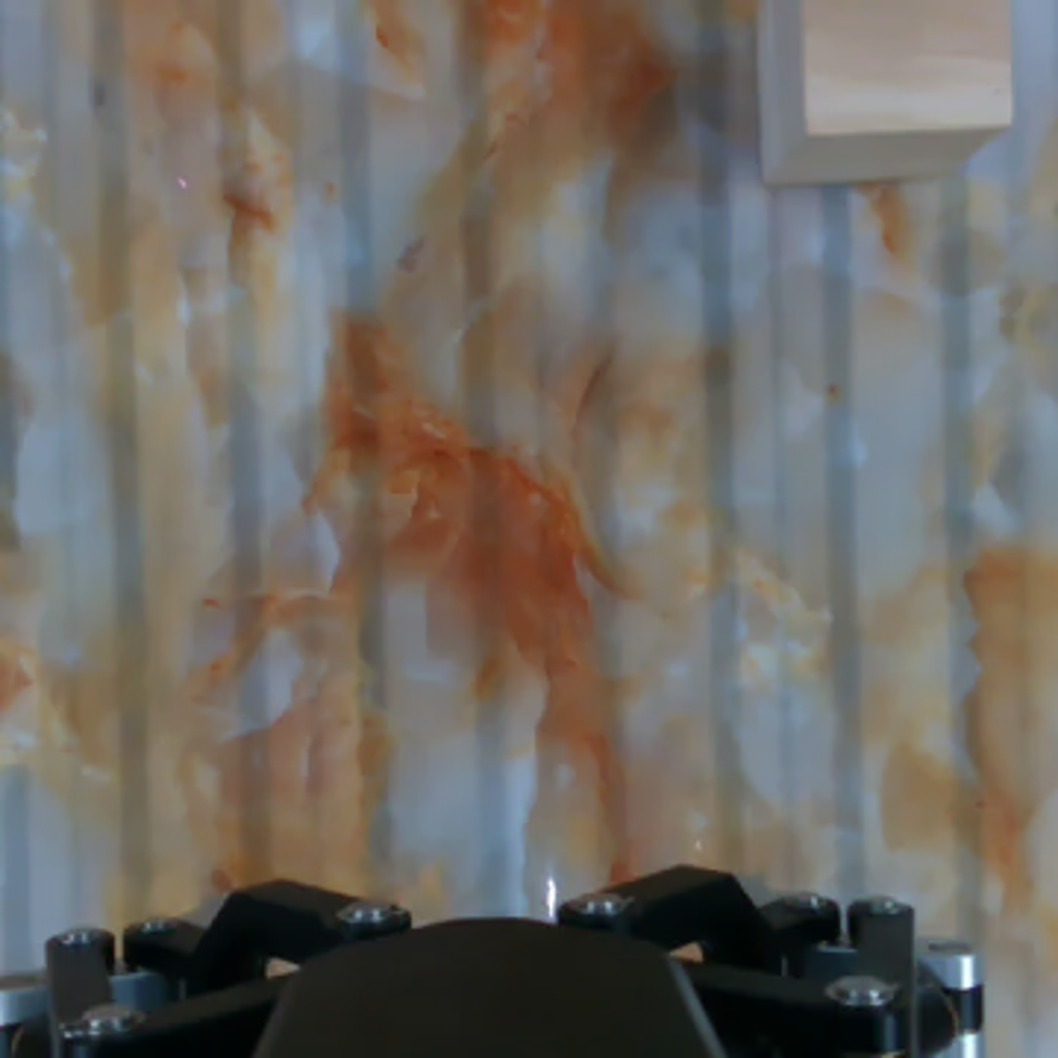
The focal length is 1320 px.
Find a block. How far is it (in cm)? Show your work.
Position in the image: (883, 72)
Endpoints: (762, 92), (1009, 92)
Size in the image = 1009 - 762 = 247 px
Real size ≈ 7.4 cm
Distance from the camera = focal length × real size / size in the image = 1320 × 7.4 / 247 = 39.5 cm
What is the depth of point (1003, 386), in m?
0.448
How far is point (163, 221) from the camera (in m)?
0.443
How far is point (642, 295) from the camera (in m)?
0.447
